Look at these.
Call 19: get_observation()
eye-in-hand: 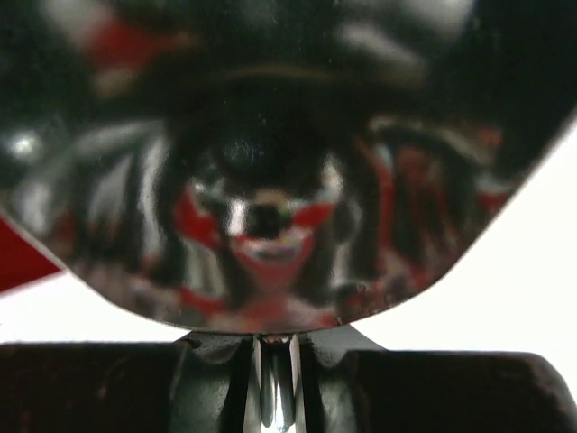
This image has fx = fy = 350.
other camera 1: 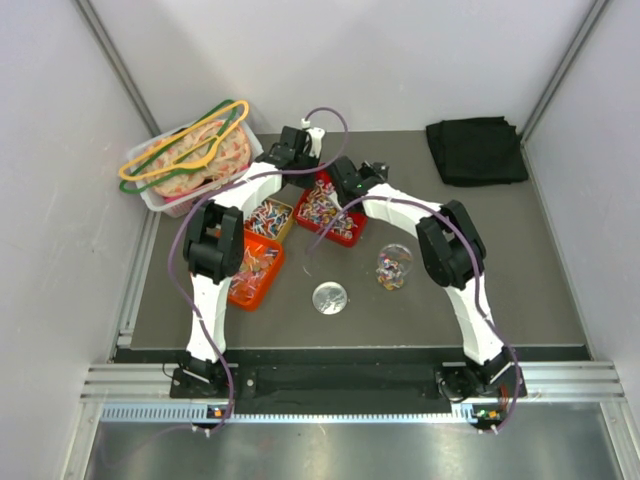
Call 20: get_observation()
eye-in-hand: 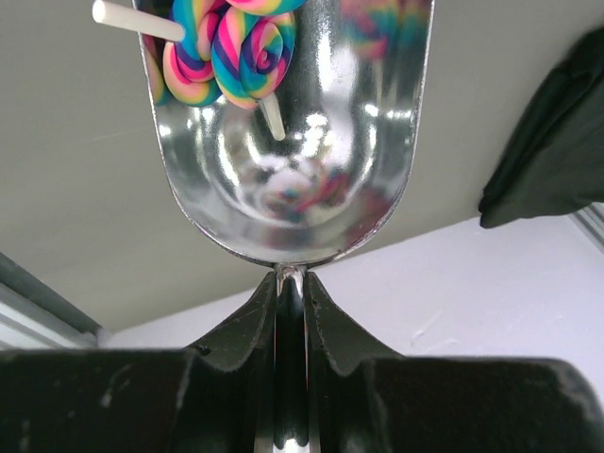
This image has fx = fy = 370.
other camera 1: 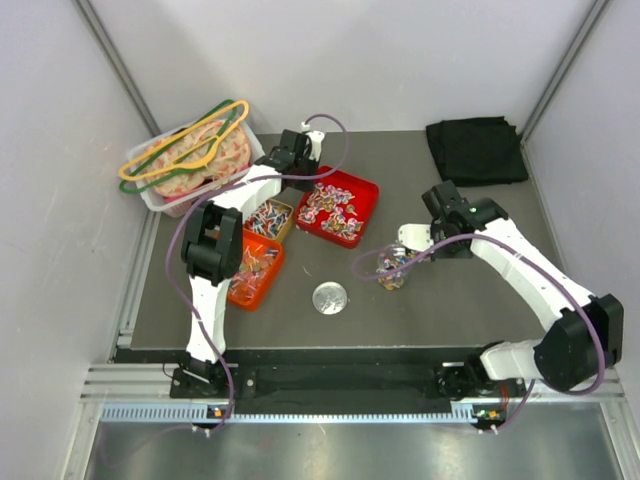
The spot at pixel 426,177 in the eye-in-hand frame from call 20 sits 39.1cm from the camera.
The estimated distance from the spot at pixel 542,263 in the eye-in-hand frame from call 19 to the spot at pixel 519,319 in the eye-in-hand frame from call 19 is 7.1cm.
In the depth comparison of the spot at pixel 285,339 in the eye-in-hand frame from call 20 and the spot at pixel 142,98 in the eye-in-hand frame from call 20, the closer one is the spot at pixel 285,339 in the eye-in-hand frame from call 20.
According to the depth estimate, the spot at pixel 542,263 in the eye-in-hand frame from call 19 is 32.9cm from the camera.
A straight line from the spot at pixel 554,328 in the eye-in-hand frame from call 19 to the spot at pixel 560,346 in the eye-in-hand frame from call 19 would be 2.0cm long.
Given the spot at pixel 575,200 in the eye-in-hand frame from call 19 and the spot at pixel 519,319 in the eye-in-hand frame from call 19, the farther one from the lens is the spot at pixel 519,319 in the eye-in-hand frame from call 19.
